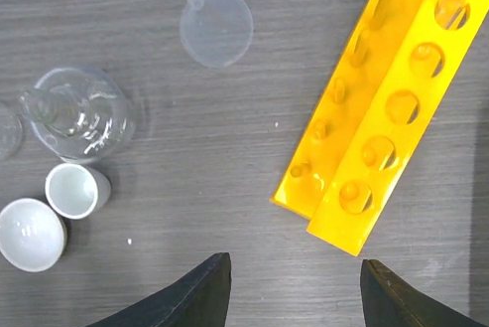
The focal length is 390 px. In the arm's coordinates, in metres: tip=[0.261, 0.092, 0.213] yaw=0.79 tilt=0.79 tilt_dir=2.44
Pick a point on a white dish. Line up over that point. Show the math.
White dish: at (29, 231)
Going straight down, the gripper lands at: (309, 232)
Gap right in the picture ≈ -0.257 m
Gap up in the picture ≈ -0.012 m
Picture right, in the arm's axes = (cos(yaw), sin(yaw)) = (cos(0.79), sin(0.79)) = (0.704, 0.710)
Picture up, in the arm's axes = (-sin(yaw), cos(yaw)) = (-0.710, 0.704)
Move = gap right × picture right + gap up × picture up = -0.257 × (0.704, 0.710) + (-0.012) × (-0.710, 0.704) = (-0.172, -0.191) m
New position = tip + move = (0.261, 0.092) + (-0.172, -0.191) = (0.089, -0.099) m
Distance to move = √((-0.172)² + (-0.191)²) = 0.257 m
Lined up already (within 0.02 m)? 0.257 ≥ 0.02, so no
